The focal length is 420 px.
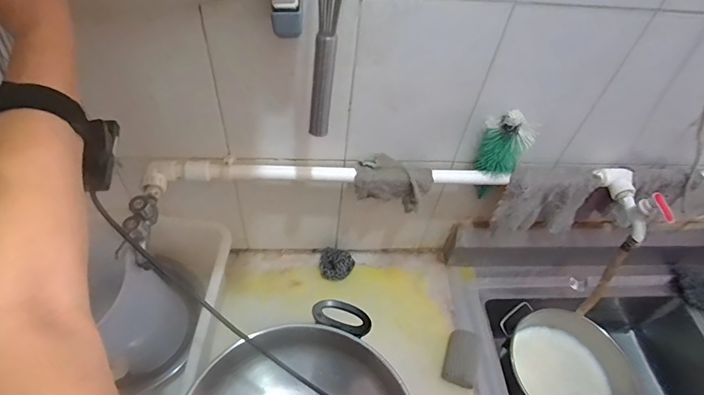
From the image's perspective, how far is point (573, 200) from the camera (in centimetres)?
79.6

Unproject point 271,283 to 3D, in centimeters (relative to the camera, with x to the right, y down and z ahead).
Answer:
(-17.0, 18.3, 89.5)

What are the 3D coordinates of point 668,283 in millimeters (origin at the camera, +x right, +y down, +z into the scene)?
(775, 211, 1034)

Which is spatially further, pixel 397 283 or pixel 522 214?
pixel 397 283

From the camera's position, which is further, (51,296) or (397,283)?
(397,283)

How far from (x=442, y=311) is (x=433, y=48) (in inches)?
22.68

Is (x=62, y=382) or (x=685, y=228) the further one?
(x=685, y=228)

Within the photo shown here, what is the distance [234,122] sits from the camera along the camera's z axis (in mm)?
673

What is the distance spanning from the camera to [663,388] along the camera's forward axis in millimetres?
1033

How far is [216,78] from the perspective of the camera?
609 millimetres

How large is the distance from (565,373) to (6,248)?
1.093m

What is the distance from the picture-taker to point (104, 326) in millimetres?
666

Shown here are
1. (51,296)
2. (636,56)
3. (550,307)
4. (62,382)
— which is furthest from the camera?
(550,307)

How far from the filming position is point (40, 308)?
263 mm

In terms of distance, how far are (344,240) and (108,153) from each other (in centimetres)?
62.1

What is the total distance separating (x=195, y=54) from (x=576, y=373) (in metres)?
1.034

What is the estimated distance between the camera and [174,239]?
840 mm

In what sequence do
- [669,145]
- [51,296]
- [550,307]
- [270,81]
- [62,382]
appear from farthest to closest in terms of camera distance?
[550,307], [669,145], [270,81], [51,296], [62,382]

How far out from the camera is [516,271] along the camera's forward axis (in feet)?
3.270

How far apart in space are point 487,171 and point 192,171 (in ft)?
1.628

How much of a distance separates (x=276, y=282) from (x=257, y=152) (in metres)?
0.311

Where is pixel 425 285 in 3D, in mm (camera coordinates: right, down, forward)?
(163, 195, 939)

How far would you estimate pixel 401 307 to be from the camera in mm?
873
